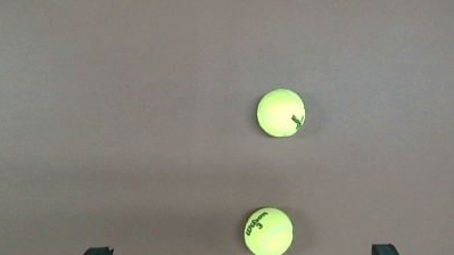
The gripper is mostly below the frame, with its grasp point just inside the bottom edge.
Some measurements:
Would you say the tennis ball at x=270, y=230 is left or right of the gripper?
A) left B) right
B) right
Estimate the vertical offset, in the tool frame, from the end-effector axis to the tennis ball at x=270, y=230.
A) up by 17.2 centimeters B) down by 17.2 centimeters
B) down by 17.2 centimeters
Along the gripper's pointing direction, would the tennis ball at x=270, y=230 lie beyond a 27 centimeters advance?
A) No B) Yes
B) Yes
